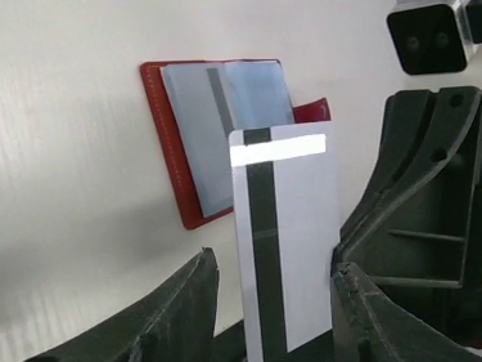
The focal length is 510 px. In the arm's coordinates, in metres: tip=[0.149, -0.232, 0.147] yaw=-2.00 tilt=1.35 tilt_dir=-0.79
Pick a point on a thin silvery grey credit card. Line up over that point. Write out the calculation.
Thin silvery grey credit card: at (284, 165)
Where the gripper would land: (20, 299)
Gap right in the image ≈ 0.019 m
Gap up in the image ≈ 0.043 m
Image right, in the arm's axes = (cos(yaw), sin(yaw)) = (cos(-2.00), sin(-2.00)) = (-0.416, -0.909)
Image up, in the arm's axes = (-sin(yaw), cos(yaw)) = (0.909, -0.416)
Move = gap right · image right + gap up · image up = 0.019 · (-0.416, -0.909) + 0.043 · (0.909, -0.416) = (0.031, -0.035) m
New position = tip + move = (0.149, -0.232) + (0.031, -0.035) = (0.180, -0.267) m
Length of the move = √(0.031² + (-0.035)²) = 0.047 m
Lined up before the move (within 0.02 m)? 0.047 ≥ 0.02, so no
